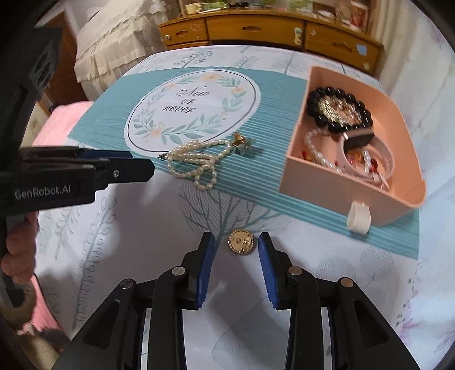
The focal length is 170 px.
**If someone accidentally deleted half the image and the part of the pink tray at pixel (308, 181) vanished, which half went, left or right?**
Right.

**If the camera pans steadily, which direction, left or right, keeps the pink tray at pixel (308, 181) in view the longest?**
Right.

